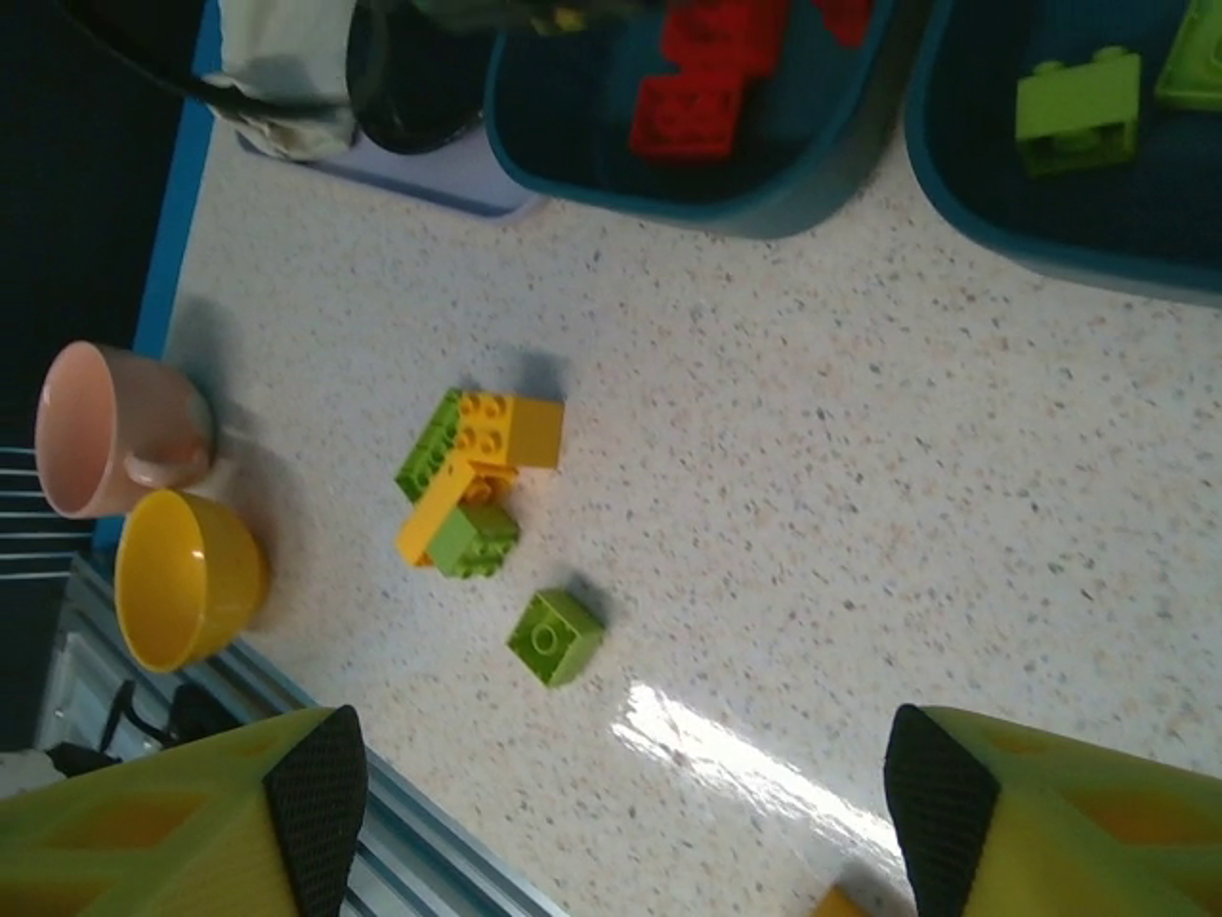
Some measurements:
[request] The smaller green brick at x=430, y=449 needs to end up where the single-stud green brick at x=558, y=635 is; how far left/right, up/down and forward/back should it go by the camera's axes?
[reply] 7.3 cm right, 8.4 cm down, 6.4 cm back.
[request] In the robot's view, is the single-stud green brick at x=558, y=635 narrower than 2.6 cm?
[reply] No.
